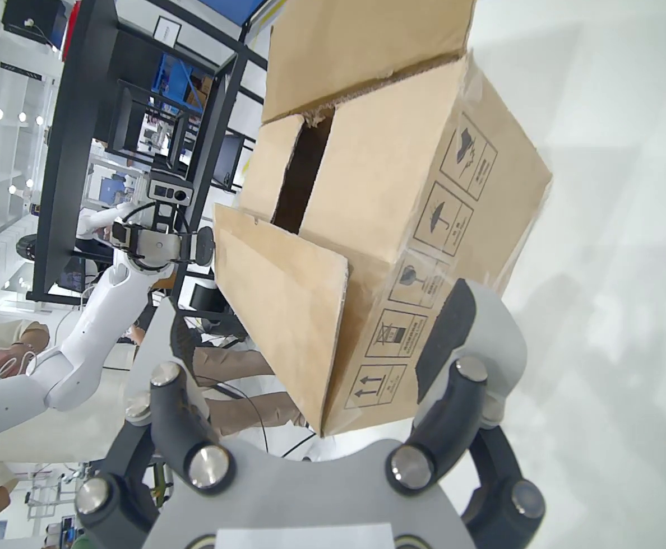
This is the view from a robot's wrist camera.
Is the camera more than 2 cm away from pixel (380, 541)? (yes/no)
Yes.
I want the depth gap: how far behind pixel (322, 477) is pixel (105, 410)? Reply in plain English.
Roughly 59.1 cm farther from the camera.
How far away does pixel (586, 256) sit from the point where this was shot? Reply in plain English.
Roughly 20.5 cm from the viewpoint.
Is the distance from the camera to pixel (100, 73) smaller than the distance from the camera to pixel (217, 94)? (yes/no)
Yes.
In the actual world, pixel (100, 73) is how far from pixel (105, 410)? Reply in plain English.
Close to 89.1 cm.
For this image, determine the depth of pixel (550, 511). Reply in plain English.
Around 19.4 cm.
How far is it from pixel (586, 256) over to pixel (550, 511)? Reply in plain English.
About 19.5 cm.
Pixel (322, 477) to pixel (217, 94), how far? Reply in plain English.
~109.2 cm
